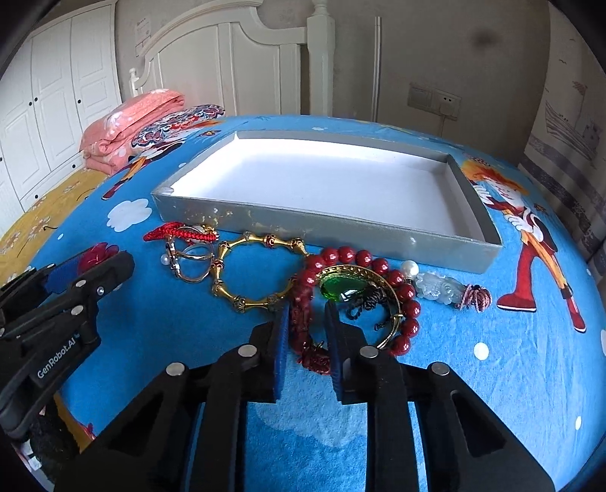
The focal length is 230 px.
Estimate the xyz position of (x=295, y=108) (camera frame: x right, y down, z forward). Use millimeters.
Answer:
(-34, -532, 761)

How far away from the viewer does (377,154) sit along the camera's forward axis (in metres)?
0.261

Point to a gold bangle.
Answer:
(250, 301)

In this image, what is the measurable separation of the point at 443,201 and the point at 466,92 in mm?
626

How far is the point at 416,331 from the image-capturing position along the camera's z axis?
0.112 meters

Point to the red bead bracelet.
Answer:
(349, 257)

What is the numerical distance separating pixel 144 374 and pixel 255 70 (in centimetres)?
99.8

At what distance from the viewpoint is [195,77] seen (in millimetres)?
825

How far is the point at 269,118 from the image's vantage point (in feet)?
1.380

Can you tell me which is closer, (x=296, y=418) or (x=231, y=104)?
(x=296, y=418)

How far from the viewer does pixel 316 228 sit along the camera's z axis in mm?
157

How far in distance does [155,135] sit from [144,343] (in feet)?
2.435

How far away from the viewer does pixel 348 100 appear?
0.690 meters

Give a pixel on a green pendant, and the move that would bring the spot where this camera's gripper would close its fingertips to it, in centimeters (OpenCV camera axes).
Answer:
(335, 290), offset (1.7, -1.3, 0.5)

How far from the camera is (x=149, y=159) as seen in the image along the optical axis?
0.335 meters

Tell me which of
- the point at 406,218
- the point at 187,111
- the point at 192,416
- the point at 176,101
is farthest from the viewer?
the point at 176,101

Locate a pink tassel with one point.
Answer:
(477,298)

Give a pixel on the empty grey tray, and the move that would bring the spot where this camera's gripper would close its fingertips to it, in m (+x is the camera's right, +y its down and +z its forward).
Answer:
[341,231], offset (0.023, -0.049, 0.024)

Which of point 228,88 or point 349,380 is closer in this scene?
point 349,380

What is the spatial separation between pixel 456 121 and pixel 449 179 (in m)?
0.559

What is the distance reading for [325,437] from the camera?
3.26 inches

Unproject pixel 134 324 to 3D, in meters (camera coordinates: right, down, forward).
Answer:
(-0.116, 0.051, 0.122)
